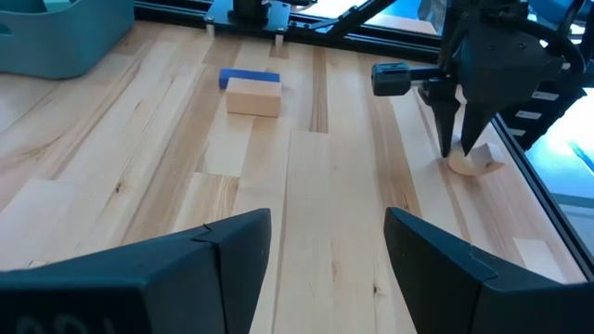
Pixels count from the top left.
The off-center distance of the tan block at (252, 96) from the gripper centerline is 64mm to the left.
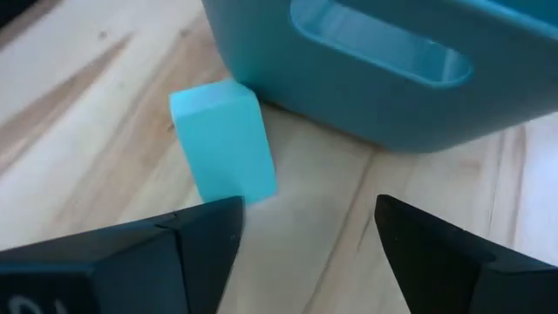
The off-center distance of the light cyan block at (225, 143) from the gripper centerline is 31mm to the left.
